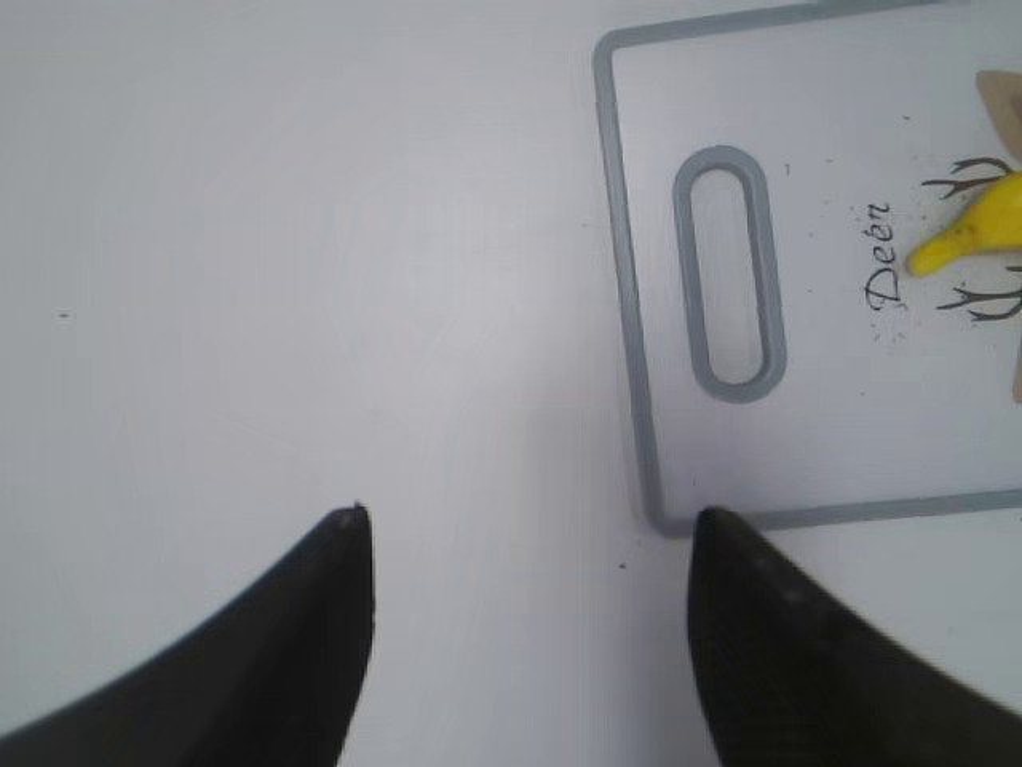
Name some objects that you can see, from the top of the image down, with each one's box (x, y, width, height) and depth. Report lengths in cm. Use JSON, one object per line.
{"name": "white cutting board", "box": [615, 0, 407, 521], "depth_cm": 33.9}
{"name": "yellow banana", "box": [907, 173, 115, 103], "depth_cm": 31.4}

